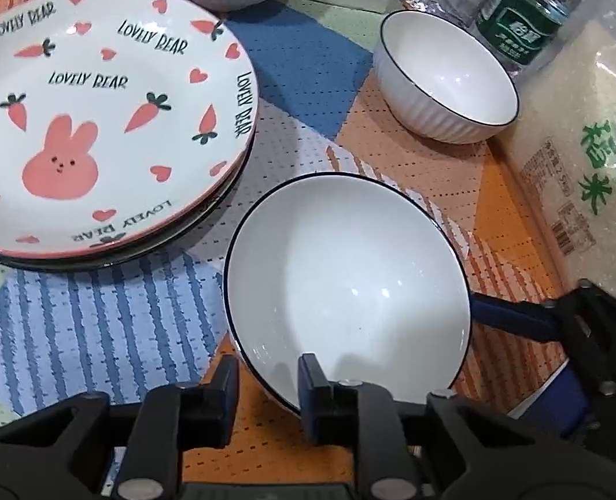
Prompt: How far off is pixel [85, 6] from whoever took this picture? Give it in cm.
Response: roughly 22.7 centimetres

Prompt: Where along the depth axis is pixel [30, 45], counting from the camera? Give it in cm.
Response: roughly 21.5 centimetres

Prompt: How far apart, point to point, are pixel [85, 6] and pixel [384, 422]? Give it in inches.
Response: roughly 11.6 inches

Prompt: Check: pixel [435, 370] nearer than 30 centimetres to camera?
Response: yes

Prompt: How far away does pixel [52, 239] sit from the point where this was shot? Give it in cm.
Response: roughly 16.9 centimetres

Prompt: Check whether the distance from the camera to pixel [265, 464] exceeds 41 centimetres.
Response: no

